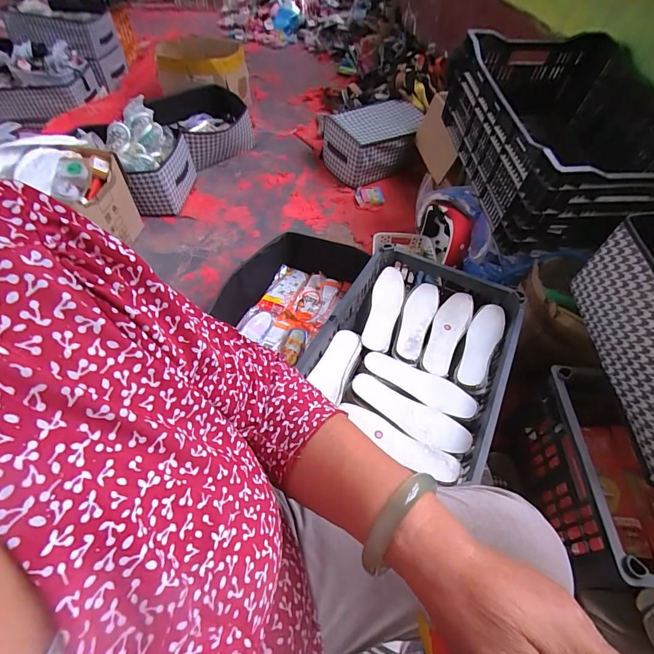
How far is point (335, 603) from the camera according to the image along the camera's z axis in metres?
0.36

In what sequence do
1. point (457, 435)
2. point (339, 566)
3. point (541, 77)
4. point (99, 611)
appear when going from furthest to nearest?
point (541, 77) → point (457, 435) → point (339, 566) → point (99, 611)

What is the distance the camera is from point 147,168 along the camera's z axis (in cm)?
134.4

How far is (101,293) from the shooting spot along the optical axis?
0.610 feet

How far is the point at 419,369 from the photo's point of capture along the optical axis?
0.74 meters

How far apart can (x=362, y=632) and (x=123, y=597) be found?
30.8 centimetres

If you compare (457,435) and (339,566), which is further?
(457,435)

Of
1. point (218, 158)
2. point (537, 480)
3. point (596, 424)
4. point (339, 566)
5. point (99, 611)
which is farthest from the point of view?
point (218, 158)

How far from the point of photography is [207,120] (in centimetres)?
185.6

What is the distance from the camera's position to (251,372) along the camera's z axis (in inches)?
11.74

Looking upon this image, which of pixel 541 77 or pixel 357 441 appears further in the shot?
pixel 541 77

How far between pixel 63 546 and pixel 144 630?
5.2cm

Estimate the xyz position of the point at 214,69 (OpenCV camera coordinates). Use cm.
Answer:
(-62.9, -143.3, 204.4)

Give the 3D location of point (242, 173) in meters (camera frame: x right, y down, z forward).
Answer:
(-0.388, -0.700, 1.677)

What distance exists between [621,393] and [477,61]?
0.83 metres

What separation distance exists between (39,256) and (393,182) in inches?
61.03

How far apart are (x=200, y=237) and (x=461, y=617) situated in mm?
1353

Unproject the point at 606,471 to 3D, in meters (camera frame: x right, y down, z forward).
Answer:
(0.579, 0.299, 0.760)

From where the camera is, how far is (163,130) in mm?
1487

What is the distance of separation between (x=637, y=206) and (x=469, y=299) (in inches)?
15.18

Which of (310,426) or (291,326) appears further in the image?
(291,326)

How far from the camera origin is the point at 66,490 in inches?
5.84

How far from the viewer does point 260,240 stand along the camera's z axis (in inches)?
52.26
